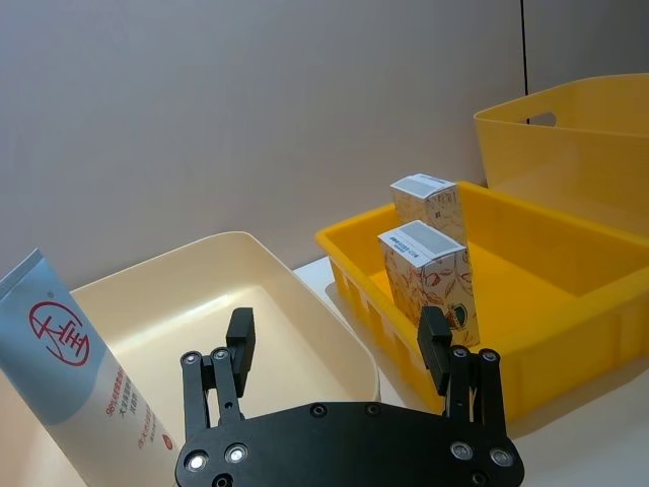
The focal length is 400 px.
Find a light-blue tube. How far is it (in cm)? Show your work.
Location: (71, 366)
Endpoints: (35, 417), (116, 360)
Size in pixels = √((116 − 35)² + (417 − 360)²) = 99 px
Real size ≈ 5.2 cm
Distance from the camera = focal length × real size ÷ size in pixels = 400 × 5.2 ÷ 99 = 21.0 cm
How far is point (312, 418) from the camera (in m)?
0.123
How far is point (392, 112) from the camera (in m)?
0.499
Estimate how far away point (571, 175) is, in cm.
38.3
